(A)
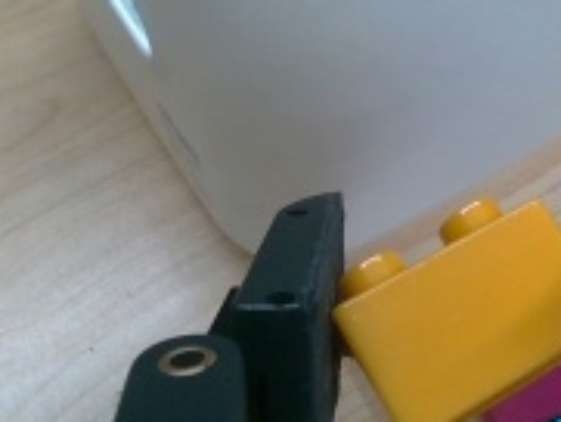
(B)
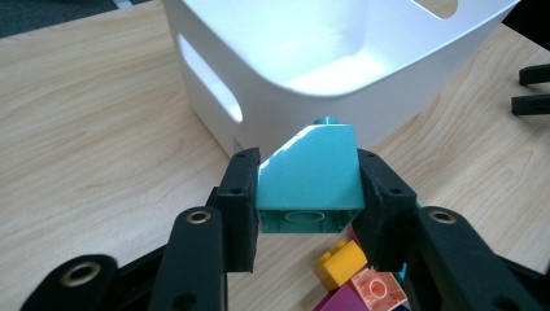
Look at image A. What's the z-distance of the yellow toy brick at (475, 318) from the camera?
8.6 cm.
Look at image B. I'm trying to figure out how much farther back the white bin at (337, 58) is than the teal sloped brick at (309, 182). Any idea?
27.4 cm.
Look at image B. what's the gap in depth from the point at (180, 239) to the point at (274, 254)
17.1 cm.
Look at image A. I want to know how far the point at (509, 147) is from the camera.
23.4 cm.
